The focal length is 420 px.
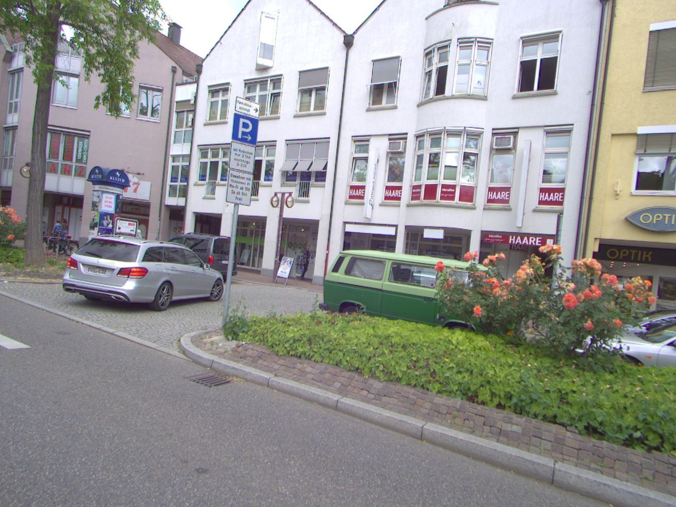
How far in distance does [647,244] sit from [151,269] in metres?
16.2

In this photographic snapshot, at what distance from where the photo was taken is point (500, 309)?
5792mm

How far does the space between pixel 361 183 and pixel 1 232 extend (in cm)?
1366

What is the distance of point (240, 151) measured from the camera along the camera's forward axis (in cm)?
651

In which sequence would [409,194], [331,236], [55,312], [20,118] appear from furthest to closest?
[20,118]
[331,236]
[409,194]
[55,312]

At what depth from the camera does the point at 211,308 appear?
1066 cm

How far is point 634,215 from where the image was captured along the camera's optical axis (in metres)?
14.1

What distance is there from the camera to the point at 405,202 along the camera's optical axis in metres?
18.1

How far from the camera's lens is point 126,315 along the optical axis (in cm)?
809

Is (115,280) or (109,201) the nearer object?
(115,280)

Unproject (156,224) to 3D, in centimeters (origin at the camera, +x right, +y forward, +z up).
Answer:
(-1211, 2767, 188)

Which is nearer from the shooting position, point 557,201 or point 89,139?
point 557,201

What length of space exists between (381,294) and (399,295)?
0.43 meters

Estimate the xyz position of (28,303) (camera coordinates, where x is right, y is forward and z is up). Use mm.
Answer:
(-6099, 8070, -941)

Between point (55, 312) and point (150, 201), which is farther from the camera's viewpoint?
point (150, 201)

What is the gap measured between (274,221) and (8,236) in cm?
1125

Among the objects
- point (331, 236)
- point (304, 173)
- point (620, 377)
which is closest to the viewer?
point (620, 377)

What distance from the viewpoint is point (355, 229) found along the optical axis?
763 inches

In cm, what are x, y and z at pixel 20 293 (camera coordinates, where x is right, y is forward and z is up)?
(-691, 891, -83)

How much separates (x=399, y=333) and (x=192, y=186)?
2156cm

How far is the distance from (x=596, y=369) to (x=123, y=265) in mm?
8008

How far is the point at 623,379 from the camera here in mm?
4603

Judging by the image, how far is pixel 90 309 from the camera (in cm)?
832
